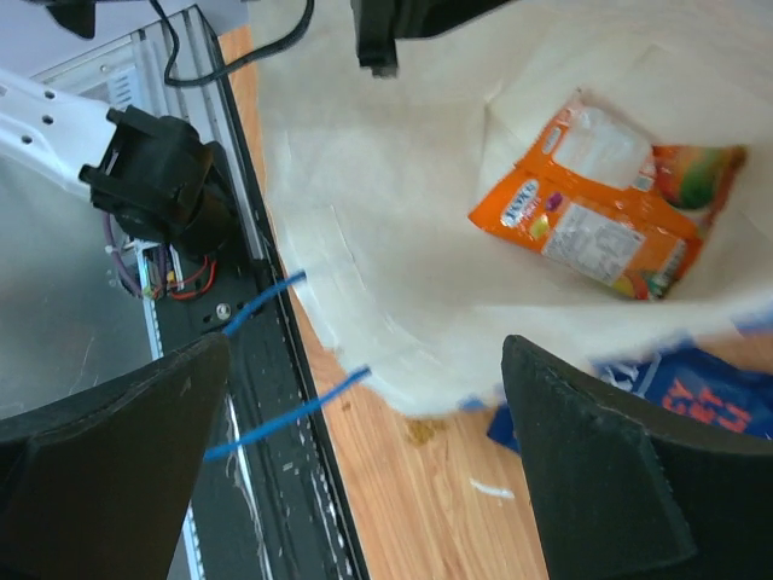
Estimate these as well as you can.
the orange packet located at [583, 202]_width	0.150 m
